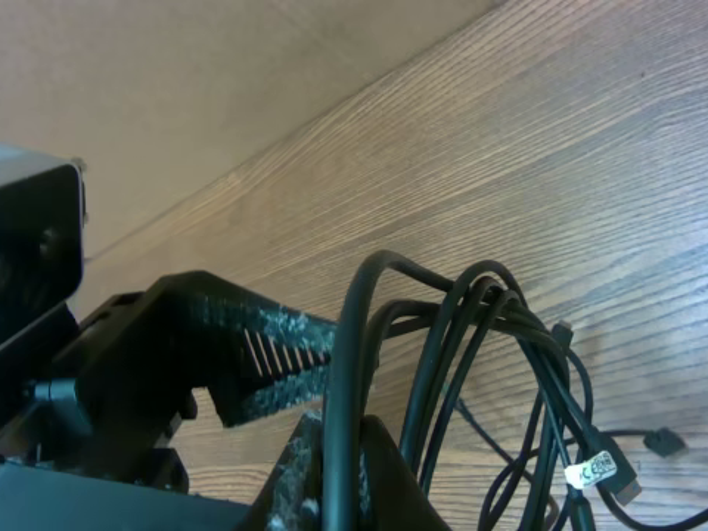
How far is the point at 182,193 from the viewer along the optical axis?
0.70 meters

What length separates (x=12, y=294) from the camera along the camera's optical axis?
11.9 cm

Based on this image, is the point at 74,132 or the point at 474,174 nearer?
the point at 474,174

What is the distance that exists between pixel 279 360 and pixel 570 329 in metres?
0.25

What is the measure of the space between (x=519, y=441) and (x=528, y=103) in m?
0.28

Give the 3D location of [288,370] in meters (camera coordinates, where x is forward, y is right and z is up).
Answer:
(0.181, -0.025, -0.040)

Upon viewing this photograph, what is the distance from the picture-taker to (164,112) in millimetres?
526

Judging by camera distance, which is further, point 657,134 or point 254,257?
point 254,257

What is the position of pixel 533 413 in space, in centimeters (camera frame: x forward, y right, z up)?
(35.6, 13.3, -11.0)

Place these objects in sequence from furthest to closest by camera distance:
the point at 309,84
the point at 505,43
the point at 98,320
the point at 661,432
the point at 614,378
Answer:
1. the point at 309,84
2. the point at 505,43
3. the point at 614,378
4. the point at 661,432
5. the point at 98,320

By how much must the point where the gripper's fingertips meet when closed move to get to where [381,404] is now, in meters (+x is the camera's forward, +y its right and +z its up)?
(0.358, 0.026, -0.097)

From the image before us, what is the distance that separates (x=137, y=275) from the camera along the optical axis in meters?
0.78

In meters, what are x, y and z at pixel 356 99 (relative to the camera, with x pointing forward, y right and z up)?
(0.532, 0.002, 0.185)

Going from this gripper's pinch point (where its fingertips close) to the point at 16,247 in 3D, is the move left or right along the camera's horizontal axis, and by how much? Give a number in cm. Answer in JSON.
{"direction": "left", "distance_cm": 8.3}

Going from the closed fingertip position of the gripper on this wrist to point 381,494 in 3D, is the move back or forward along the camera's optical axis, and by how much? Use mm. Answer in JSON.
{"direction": "back", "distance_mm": 32}

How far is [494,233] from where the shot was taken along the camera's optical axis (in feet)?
1.34

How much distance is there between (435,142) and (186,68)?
25.5cm

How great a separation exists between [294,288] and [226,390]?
36.1 cm

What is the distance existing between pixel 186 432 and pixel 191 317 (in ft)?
1.73

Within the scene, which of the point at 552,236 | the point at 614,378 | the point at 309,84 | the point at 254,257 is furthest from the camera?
the point at 254,257

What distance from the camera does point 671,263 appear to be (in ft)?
1.07

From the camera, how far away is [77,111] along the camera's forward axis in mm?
506

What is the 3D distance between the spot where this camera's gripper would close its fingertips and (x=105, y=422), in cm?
8.9

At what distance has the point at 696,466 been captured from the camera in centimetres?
30.2

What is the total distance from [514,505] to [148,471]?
0.994 ft

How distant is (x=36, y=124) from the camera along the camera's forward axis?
518 millimetres
